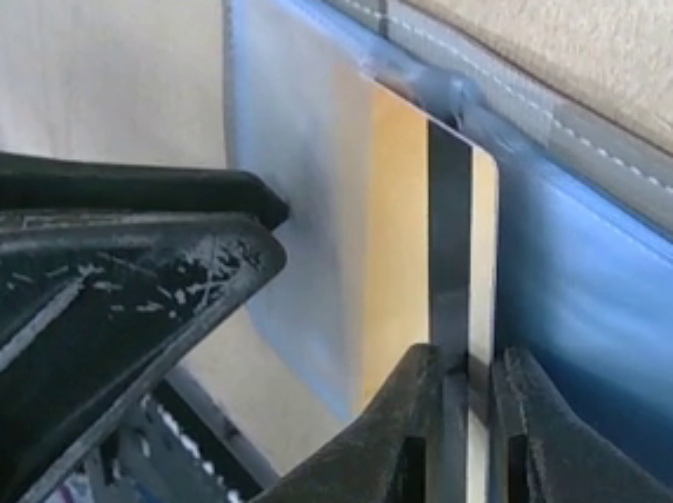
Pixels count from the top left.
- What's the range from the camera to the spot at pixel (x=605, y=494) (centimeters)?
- 8.2 centimeters
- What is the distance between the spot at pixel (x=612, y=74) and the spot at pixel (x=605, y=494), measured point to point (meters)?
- 0.065 meters
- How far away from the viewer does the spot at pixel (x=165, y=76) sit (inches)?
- 10.3 inches
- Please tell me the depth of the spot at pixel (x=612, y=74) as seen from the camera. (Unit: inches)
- 4.9 inches
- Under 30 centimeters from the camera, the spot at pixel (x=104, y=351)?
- Yes
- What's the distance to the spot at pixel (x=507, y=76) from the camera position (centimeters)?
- 14.0 centimeters
